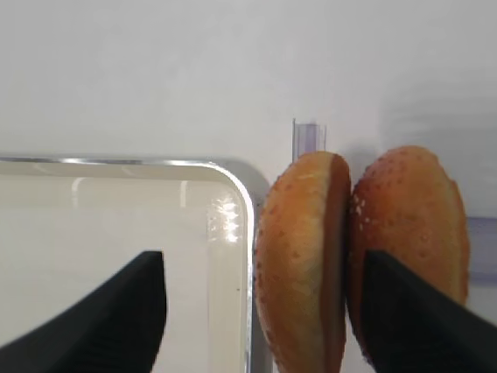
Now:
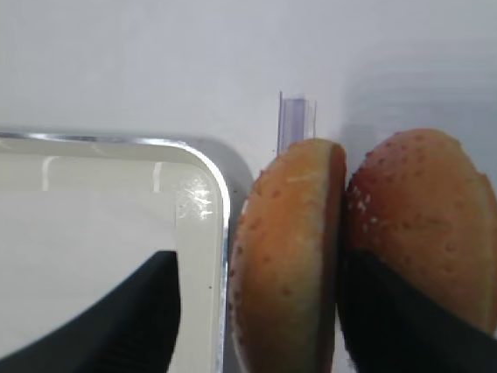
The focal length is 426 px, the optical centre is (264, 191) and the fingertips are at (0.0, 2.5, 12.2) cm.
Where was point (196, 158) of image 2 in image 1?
[222, 174]
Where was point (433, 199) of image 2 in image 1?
[411, 200]
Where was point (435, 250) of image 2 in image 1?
[412, 241]
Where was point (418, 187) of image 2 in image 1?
[399, 192]
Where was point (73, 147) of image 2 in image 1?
[106, 169]
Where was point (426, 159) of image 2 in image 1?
[407, 169]
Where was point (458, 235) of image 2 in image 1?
[429, 228]
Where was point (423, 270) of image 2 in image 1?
[404, 256]
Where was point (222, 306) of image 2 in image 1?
[249, 303]
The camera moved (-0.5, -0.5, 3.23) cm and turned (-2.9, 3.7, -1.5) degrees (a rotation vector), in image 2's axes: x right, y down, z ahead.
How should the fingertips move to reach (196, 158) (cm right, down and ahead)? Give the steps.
Match in image 1: (222, 174)
Lens distortion: small
With the camera's turn undone = (222, 174) rotated by (2.9, -3.7, 1.5) degrees = (195, 151)
Shift in y = 151 - 158 = -7 px, too small to triangulate
Depth by eye ≈ 19.2 cm
Right of the camera = (x - centre x) × depth / focal length = (196 - 264) × 19.2 / 426 = -3.1 cm
Down from the camera = (y - centre y) × depth / focal length = (158 - 191) × 19.2 / 426 = -1.5 cm
Offset = (right, down, depth) - fingertips = (-3.1, -1.5, 19.2) - (0.0, 2.5, 12.2) = (-3.1, -4.0, 7.0) cm
Between the fingers? no
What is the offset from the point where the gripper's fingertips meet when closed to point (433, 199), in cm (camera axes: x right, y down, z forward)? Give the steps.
Match in image 1: (411, 200)
Lens distortion: small
With the camera's turn undone = (411, 200) rotated by (2.9, -3.7, 1.5) degrees = (381, 182)
Shift in x = 381 - 433 = -52 px
Pixels from centre = 381 - 264 = 117 px
Depth = (focal length × move right - pixels from centre × move ahead) / shift = (426 × (-0.5) - 117 × 3.23) / (-52) = (-213 - 377.91) / (-52) = -590.91 / (-52) = 11.4 cm
Right of the camera = (x - centre x) × depth / focal length = (433 - 264) × 11.4 / 426 = 4.5 cm
Down from the camera = (y - centre y) × depth / focal length = (199 - 191) × 11.4 / 426 = 0.2 cm
Offset = (right, down, depth) - fingertips = (4.5, 0.2, 11.4) - (0.0, 2.5, 12.2) = (4.5, -2.3, -0.8) cm
Between the fingers? no
